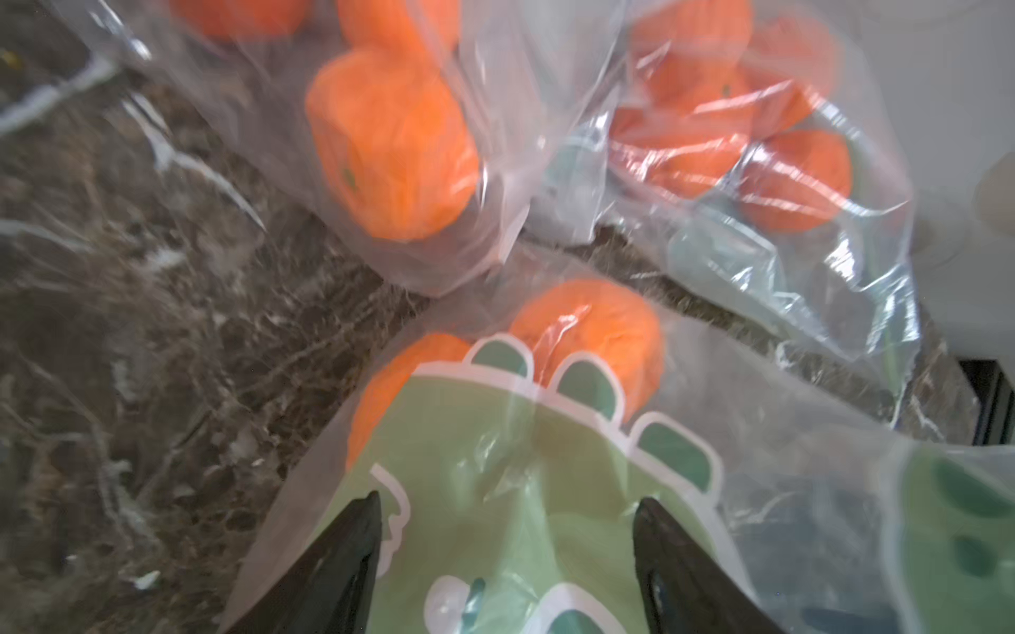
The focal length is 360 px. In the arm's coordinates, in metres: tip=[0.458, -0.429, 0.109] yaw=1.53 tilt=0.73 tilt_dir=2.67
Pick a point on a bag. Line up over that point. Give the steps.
Bag: at (403, 111)
Spot straight below the gripper: (440, 456)
Gap right in the image ≈ -0.030 m
Gap up in the image ≈ 0.122 m
Image right, in the arm's axes = (cos(yaw), sin(yaw)) = (cos(1.53), sin(1.53)) = (0.041, 0.999)
Image up, in the arm's axes = (-sin(yaw), cos(yaw)) = (-0.999, 0.041)
Move = gap right * image right + gap up * image up = -0.030 * (0.041, 0.999) + 0.122 * (-0.999, 0.041) = (-0.123, -0.025) m
Goal = tip + move = (0.458, -0.429) + (-0.123, -0.025) = (0.335, -0.454) m
Distance to move = sqrt((-0.123)^2 + (-0.025)^2) = 0.126 m
Lined up before the move (within 0.02 m)? 0.126 >= 0.02, so no
